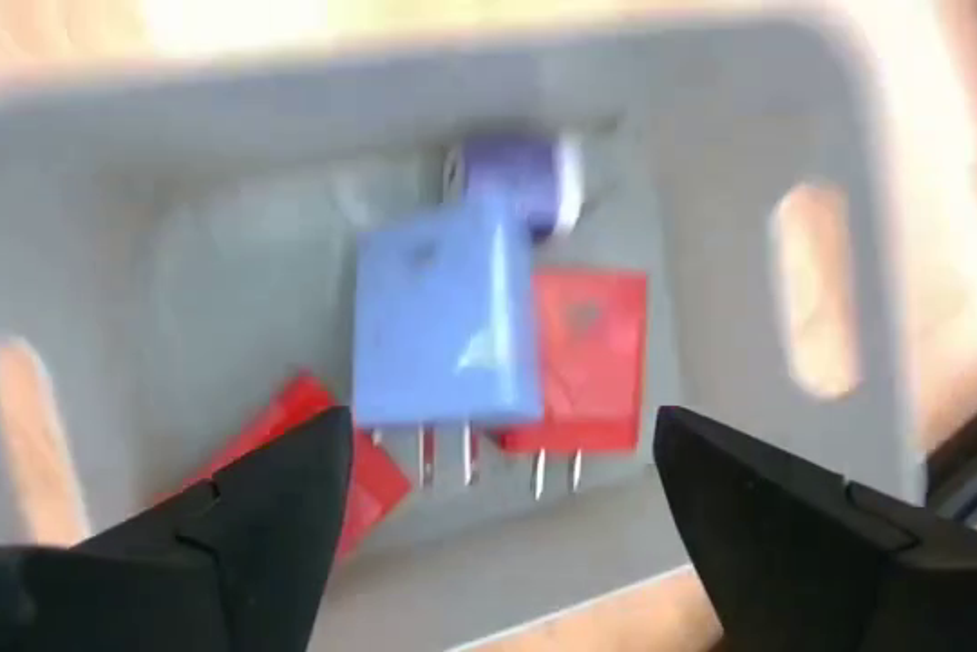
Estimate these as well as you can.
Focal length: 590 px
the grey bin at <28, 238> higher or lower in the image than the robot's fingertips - Higher
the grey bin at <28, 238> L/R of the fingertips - Left
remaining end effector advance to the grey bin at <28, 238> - 0.029 meters
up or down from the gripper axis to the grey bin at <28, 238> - Up
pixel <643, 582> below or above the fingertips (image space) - Below
